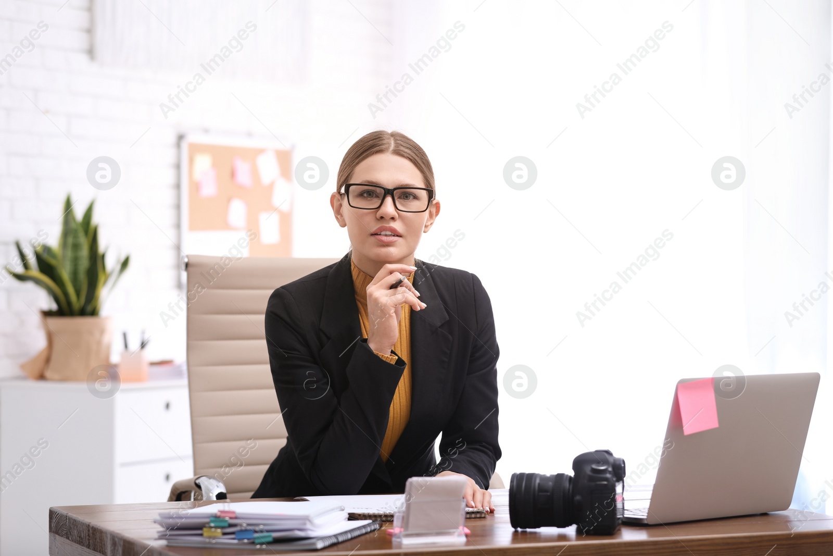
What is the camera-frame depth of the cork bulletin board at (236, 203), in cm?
469.3
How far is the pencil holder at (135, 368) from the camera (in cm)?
389.2
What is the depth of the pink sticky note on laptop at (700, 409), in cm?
233.9
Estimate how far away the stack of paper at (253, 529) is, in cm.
228.2
